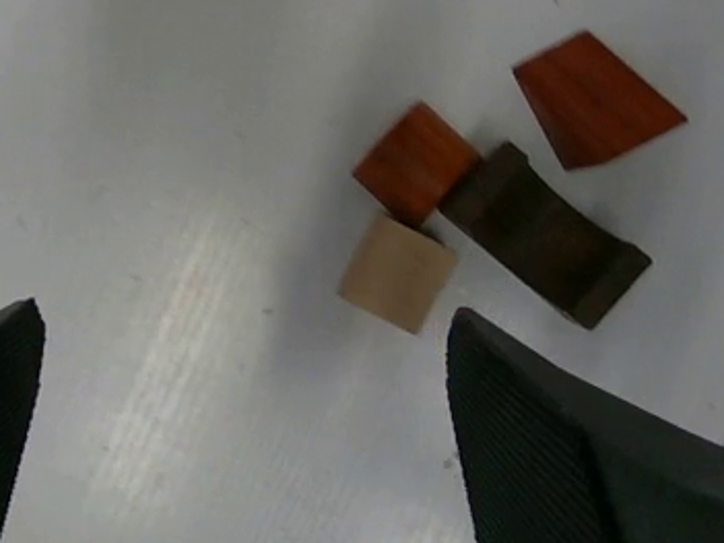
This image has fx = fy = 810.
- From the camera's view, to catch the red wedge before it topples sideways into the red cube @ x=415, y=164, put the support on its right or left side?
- left
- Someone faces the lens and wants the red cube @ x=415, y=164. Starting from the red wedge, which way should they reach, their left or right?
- right
